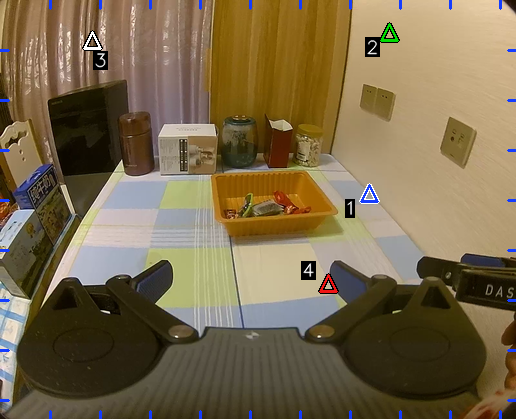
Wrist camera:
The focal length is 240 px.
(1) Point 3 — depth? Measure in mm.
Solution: 1069 millimetres
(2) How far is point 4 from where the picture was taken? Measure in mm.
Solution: 432 millimetres
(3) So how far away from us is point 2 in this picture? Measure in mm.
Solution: 505 millimetres
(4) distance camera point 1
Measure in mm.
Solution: 738 millimetres
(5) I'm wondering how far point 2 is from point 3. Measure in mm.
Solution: 1707 millimetres
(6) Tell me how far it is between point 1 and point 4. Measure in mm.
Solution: 436 millimetres
